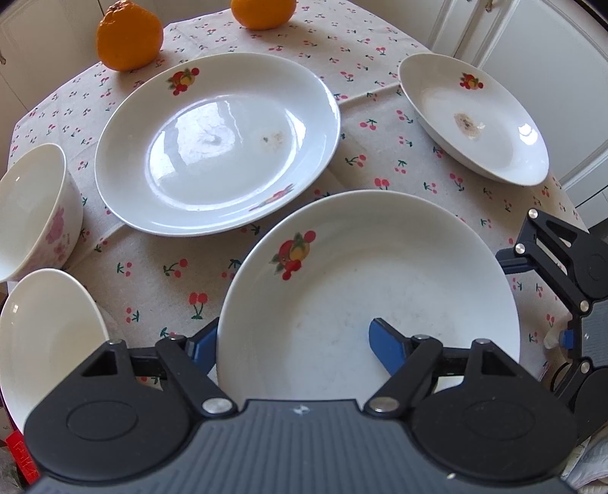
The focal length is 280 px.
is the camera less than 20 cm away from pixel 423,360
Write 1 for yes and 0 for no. 1
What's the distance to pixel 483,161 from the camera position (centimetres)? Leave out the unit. 21.4
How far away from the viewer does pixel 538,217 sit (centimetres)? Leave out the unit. 14.3
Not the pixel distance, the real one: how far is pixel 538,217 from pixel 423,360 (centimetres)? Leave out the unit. 15.1
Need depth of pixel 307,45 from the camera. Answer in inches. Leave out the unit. 10.3
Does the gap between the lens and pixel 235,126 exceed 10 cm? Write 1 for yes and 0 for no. 1
